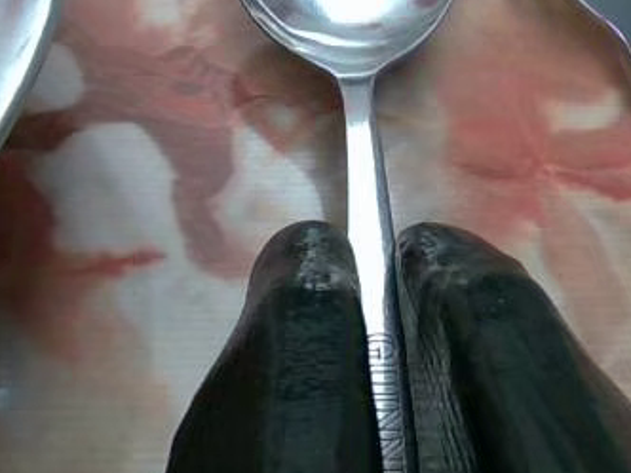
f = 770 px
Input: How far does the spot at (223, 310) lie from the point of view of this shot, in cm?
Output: Looks like 11.0 cm.
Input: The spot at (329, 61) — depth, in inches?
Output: I'd say 5.4 in.
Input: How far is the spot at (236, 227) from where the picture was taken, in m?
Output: Depth: 0.119 m.
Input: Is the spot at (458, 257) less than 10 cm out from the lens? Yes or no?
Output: Yes.
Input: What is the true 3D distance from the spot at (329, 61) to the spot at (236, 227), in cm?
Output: 3.8 cm
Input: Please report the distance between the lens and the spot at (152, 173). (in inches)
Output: 4.9 in.
